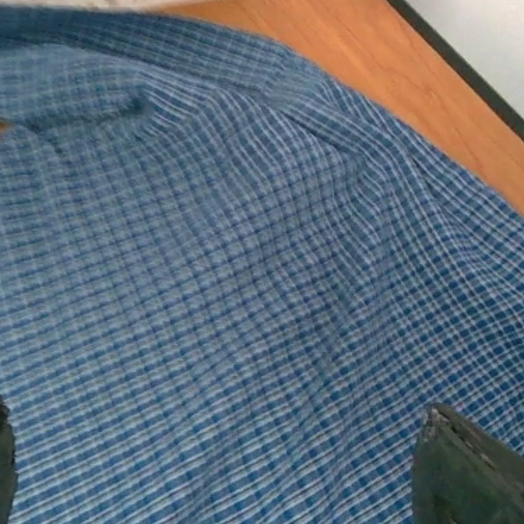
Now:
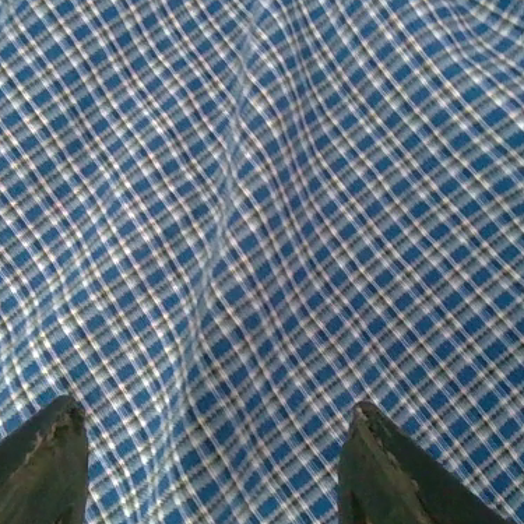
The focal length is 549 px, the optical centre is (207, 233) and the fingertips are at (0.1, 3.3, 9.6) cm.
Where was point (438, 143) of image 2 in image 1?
[450, 297]
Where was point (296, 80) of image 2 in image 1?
[384, 251]
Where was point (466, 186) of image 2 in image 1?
[462, 321]
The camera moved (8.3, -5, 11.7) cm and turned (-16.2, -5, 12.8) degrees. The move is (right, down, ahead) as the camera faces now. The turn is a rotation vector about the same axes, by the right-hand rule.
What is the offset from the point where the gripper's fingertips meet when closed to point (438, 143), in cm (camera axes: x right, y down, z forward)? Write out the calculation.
In image 1: (450, 297)
Lens distortion: small
Without the rotation = (450, 297) rotated by (16.2, 5, -12.8) degrees = (507, 76)
Disparity in x = 507 - 438 = 69 px
Pixels from centre = 507 - 207 = 300 px
Depth = (focal length × move right - pixels from centre × move ahead) / disparity = (549 × 8.3 - 300 × 11.7) / 69 = (4556.7 - 3510) / 69 = 1046.7 / 69 = 15.2 cm
Right of the camera = (x - centre x) × depth / focal length = (438 - 207) × 15.2 / 549 = 6.4 cm
Down from the camera = (y - centre y) × depth / focal length = (143 - 233) × 15.2 / 549 = -2.5 cm
From the fingertips = (right, down, depth) - fingertips = (6.4, -2.5, 15.2) - (0.1, 3.3, 9.6) = (6.3, -5.8, 5.6) cm
Between the fingers? no
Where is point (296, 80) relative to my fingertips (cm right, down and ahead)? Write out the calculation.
In image 1: (384, 251)
Lens distortion: small
Without the rotation = (384, 251) rotated by (16.2, 5, -12.8) degrees = (429, 43)
Disparity in x = 429 - 296 = 133 px
Pixels from centre = 429 - 207 = 222 px
Depth = (focal length × move right - pixels from centre × move ahead) / disparity = (549 × 8.3 - 222 × 11.7) / 133 = (4556.7 - 2597.4) / 133 = 1959.3 / 133 = 14.7 cm
Right of the camera = (x - centre x) × depth / focal length = (296 - 207) × 14.7 / 549 = 2.4 cm
Down from the camera = (y - centre y) × depth / focal length = (80 - 233) × 14.7 / 549 = -4.1 cm
From the fingertips = (right, down, depth) - fingertips = (2.4, -4.1, 14.7) - (0.1, 3.3, 9.6) = (2.3, -7.4, 5.1) cm
Between the fingers? no
